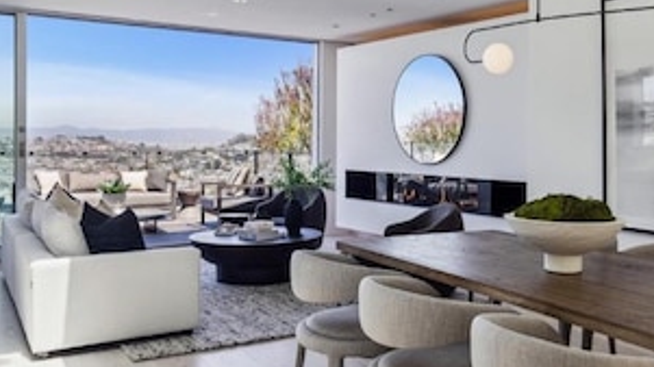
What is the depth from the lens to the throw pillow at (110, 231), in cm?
441.8
